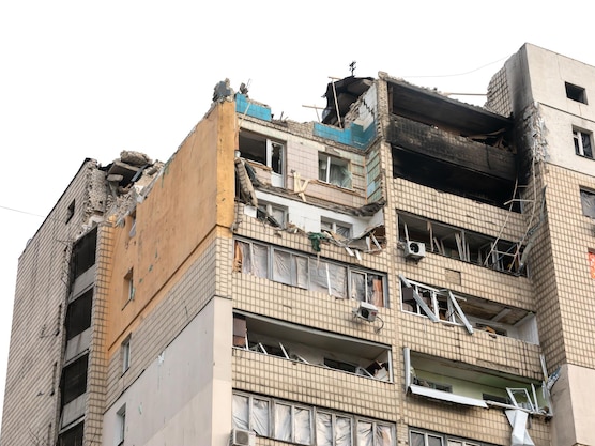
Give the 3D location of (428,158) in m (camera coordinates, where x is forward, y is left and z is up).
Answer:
(41.14, -4.35, 2.13)

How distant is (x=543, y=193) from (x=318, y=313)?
31.5 ft

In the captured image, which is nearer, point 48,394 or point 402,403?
point 402,403

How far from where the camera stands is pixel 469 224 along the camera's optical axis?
40.4m

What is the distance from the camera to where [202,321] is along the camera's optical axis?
34.3 meters

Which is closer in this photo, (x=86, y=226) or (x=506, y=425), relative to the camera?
(x=506, y=425)

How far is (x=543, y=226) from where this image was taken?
40295 millimetres

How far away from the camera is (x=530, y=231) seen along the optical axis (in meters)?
40.5

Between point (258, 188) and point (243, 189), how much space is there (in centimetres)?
105

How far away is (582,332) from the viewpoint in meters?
38.3

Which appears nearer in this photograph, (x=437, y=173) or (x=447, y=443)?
(x=447, y=443)

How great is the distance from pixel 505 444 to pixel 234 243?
390 inches

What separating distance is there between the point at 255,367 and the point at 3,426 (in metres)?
16.7

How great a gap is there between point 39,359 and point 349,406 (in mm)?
15016

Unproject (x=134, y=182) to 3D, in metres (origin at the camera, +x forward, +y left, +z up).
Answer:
(45.69, 5.99, 1.49)

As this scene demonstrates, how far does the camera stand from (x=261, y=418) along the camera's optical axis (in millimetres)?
33230

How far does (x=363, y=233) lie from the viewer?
3867 cm

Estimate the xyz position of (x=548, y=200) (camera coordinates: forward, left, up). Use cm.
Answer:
(4048, -819, 73)

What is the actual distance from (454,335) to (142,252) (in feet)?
34.1

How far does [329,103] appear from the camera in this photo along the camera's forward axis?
146ft

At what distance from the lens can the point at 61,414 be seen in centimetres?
4140
